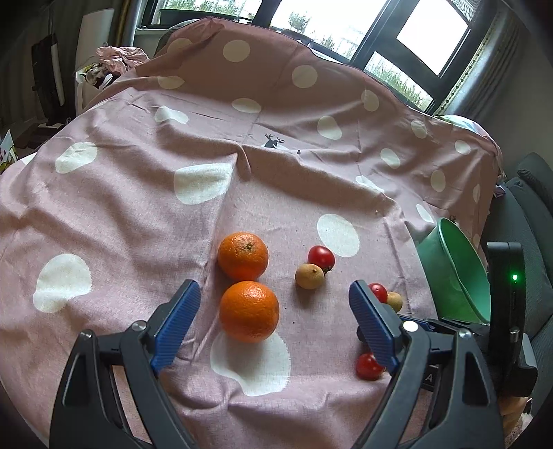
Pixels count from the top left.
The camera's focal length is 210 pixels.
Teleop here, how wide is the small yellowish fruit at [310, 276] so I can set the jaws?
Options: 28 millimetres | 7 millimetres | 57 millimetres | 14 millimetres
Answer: 28 millimetres
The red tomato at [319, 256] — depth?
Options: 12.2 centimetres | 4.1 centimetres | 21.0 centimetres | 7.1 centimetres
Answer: 21.0 centimetres
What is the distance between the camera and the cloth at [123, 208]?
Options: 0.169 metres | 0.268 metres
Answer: 0.169 metres
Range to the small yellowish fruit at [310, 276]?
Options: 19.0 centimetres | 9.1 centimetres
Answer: 19.0 centimetres
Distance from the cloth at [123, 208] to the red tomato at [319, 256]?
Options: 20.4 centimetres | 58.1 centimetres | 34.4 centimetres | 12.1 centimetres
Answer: 20.4 centimetres
